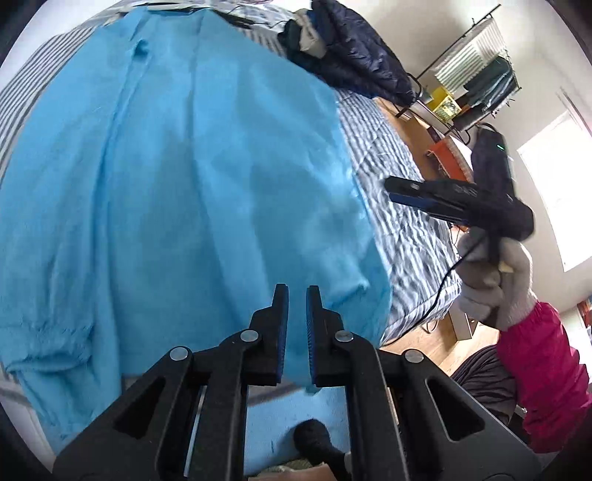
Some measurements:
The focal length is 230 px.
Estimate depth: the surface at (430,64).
1.540 meters
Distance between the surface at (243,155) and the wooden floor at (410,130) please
2.196 meters
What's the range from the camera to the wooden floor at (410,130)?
1.856 meters
